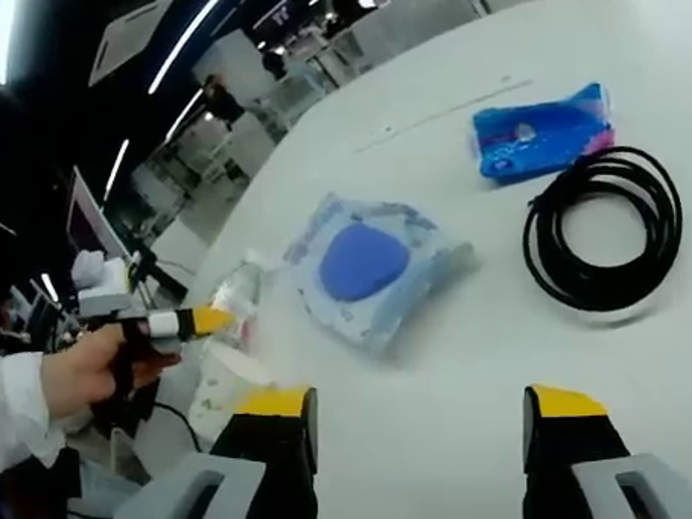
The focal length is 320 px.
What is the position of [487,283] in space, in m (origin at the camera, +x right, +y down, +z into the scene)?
(0.094, 0.017, 0.199)

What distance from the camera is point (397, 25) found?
0.931m

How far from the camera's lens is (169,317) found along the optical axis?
0.962 ft

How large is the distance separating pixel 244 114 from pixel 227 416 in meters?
3.692

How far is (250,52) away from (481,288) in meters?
5.846

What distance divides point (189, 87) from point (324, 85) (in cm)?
304.9

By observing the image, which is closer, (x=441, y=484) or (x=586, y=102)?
(x=441, y=484)

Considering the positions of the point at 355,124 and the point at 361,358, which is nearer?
the point at 361,358

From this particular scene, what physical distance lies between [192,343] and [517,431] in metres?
0.498

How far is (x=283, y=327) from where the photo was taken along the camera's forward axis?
329 mm

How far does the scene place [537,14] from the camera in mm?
464

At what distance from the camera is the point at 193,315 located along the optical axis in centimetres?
31.2

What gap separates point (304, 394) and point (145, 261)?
0.760 meters

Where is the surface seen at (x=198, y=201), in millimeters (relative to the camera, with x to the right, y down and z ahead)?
(-2496, -908, 4898)

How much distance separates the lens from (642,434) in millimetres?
83

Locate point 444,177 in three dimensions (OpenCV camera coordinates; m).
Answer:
(0.097, -0.082, 0.302)

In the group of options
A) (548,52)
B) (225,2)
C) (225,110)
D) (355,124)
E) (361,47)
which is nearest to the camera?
(548,52)

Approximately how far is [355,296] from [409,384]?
0.300ft

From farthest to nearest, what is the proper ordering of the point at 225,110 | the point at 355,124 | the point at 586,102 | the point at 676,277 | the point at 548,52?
1. the point at 225,110
2. the point at 355,124
3. the point at 548,52
4. the point at 586,102
5. the point at 676,277

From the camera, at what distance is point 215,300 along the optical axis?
13.88 inches

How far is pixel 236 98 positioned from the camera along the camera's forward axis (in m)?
3.127

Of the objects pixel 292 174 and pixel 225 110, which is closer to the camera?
pixel 292 174

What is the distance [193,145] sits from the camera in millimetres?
4672
